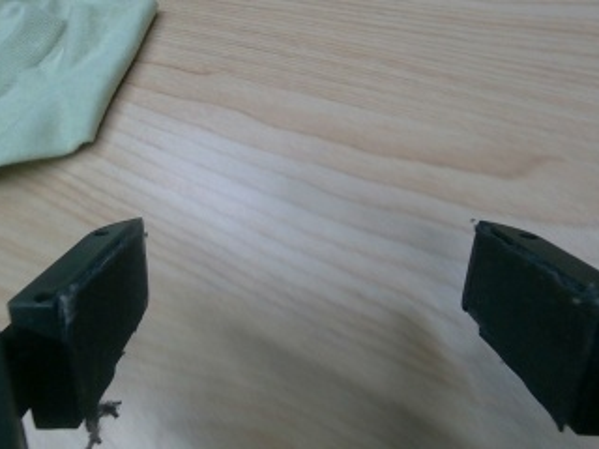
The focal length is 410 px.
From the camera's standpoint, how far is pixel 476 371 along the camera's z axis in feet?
0.376

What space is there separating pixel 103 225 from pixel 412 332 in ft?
0.366

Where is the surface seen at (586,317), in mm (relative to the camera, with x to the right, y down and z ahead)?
(44, 14, 66)

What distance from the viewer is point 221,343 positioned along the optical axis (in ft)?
0.399

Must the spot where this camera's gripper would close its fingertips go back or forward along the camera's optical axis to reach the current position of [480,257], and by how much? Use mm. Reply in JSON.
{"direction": "back", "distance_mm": 22}

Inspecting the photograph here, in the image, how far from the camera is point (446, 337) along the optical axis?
0.391ft

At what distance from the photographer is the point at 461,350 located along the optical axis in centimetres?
11.7

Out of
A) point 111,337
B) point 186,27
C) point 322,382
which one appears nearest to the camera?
point 111,337

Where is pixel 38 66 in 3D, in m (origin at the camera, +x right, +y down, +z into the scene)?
(-0.130, -0.079, 0.191)

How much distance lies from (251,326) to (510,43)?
0.496 ft

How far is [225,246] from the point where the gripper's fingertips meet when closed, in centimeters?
3.4

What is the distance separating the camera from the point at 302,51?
0.179 m

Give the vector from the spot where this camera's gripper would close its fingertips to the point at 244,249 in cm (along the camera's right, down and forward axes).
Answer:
(-1.8, 0.2, 2.3)

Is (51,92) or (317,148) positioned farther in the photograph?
(51,92)

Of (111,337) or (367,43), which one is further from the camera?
(367,43)

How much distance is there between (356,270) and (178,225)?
63 mm

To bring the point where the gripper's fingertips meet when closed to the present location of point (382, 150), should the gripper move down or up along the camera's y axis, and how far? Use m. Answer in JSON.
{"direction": "up", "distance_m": 0.033}

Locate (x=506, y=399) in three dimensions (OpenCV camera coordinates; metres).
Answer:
(0.054, 0.046, 0.111)

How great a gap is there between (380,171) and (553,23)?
101 mm

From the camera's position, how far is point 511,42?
0.171 m

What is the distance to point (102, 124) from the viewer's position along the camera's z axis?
0.168 m

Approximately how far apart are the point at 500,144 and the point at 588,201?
0.032 meters

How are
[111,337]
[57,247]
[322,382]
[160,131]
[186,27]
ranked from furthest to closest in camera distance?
1. [186,27]
2. [160,131]
3. [57,247]
4. [322,382]
5. [111,337]

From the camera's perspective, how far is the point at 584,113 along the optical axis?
0.152 m

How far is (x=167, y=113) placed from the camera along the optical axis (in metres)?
0.168

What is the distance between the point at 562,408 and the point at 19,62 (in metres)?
0.249
